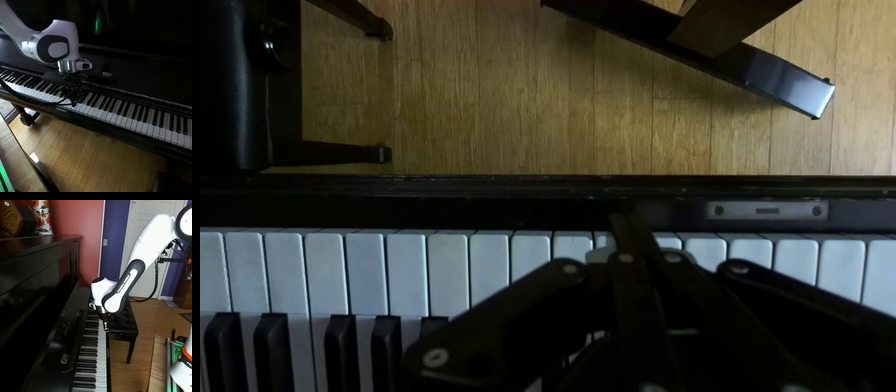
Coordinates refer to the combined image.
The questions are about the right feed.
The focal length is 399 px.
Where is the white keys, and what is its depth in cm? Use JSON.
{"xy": [406, 266], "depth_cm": 22.5}
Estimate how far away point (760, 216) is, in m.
0.229
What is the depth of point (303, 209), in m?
0.241
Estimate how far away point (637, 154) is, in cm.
94.2
